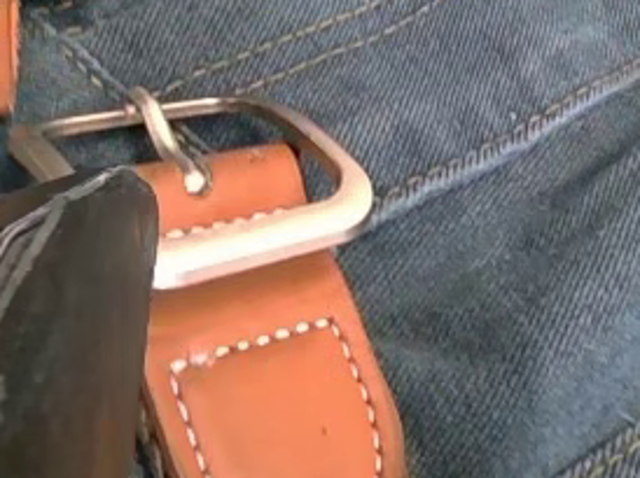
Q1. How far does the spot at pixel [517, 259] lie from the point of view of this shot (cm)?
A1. Its depth is about 15.5cm.

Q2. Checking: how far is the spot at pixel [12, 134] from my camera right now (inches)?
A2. The depth is 5.7in.

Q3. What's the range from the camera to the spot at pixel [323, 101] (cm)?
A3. The depth is 16.1cm.

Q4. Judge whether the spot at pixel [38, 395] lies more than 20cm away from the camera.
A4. No.

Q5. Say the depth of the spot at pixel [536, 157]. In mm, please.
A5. The camera is 168mm from the spot at pixel [536, 157].

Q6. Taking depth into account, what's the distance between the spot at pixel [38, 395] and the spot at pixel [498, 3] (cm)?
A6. approx 13.5cm

